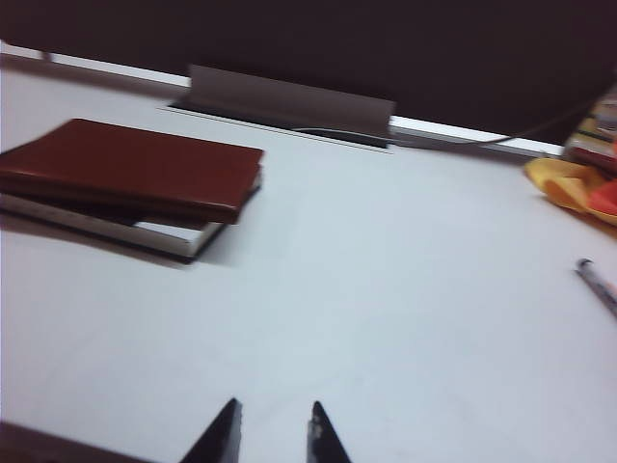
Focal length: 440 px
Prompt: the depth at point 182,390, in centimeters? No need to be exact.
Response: Roughly 27 cm.

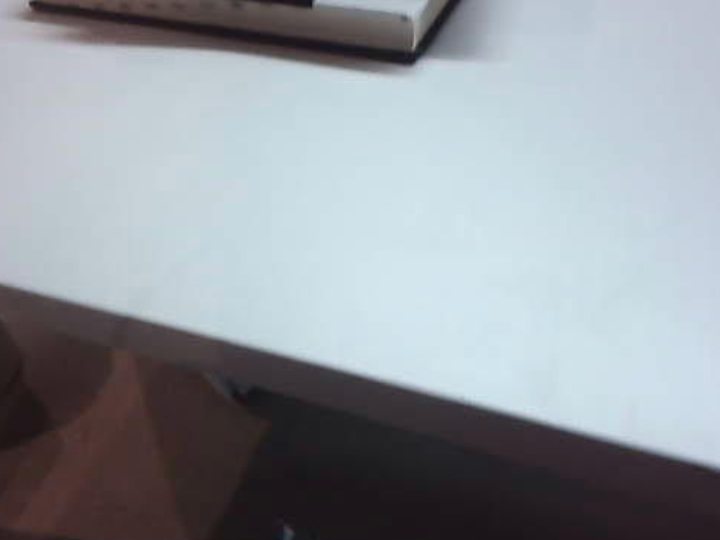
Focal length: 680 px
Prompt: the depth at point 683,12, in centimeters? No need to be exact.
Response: Roughly 32 cm.

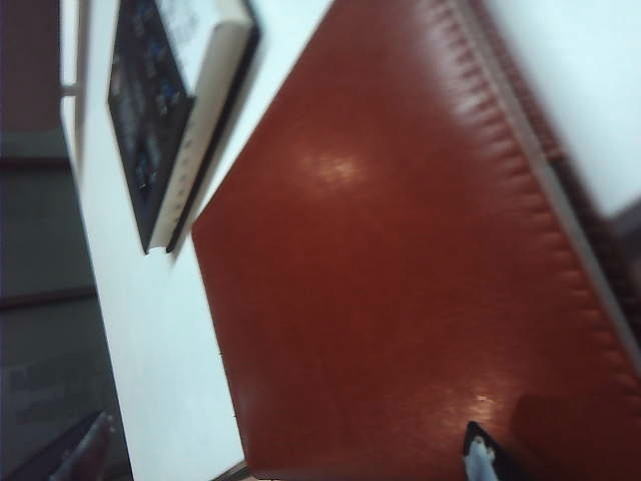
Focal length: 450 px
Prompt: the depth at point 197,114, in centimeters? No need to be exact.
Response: Roughly 26 cm.

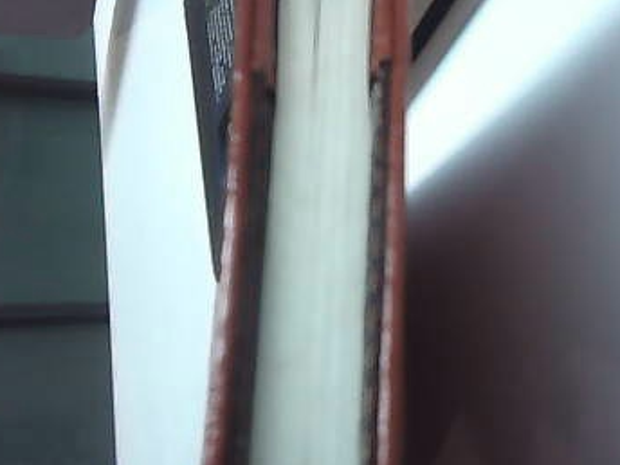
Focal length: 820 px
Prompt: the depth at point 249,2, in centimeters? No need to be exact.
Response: Roughly 10 cm.

